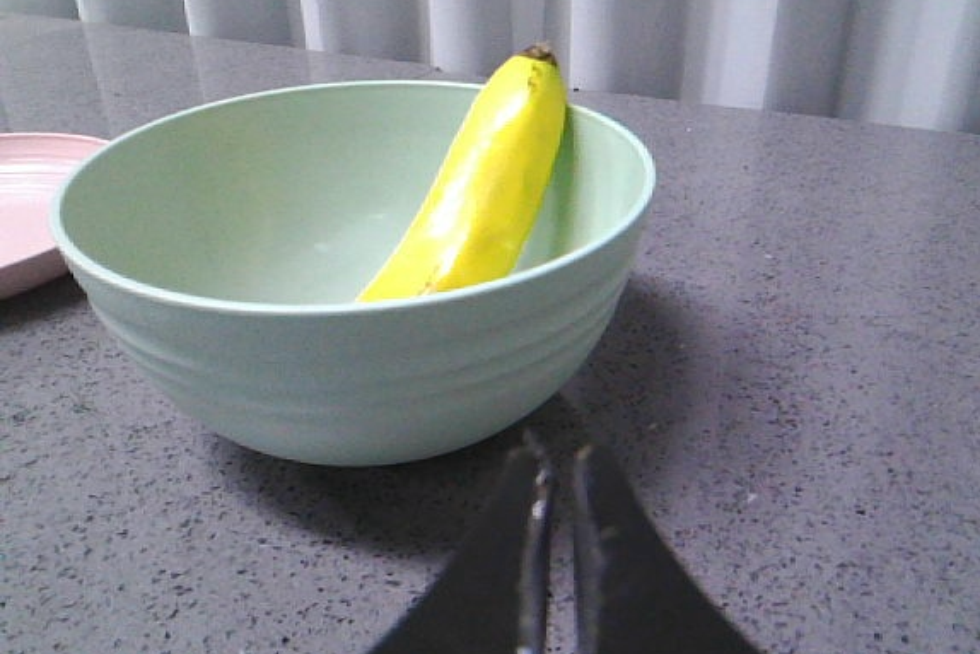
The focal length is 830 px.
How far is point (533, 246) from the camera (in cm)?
35.7
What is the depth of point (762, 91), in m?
0.649
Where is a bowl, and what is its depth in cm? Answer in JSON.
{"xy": [344, 366], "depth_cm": 21.6}
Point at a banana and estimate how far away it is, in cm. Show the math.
Position in the image: (480, 185)
Edge pixels: (441, 169), (534, 223)
Size in pixels = √((534 − 441)² + (223 − 169)²) = 108 px
Physical size ≈ 4.2 cm
Depth = focal length × physical size ÷ size in pixels = 830 × 4.2 ÷ 108 = 32.3 cm
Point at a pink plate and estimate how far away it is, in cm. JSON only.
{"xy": [26, 200], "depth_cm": 47.6}
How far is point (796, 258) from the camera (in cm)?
43.4
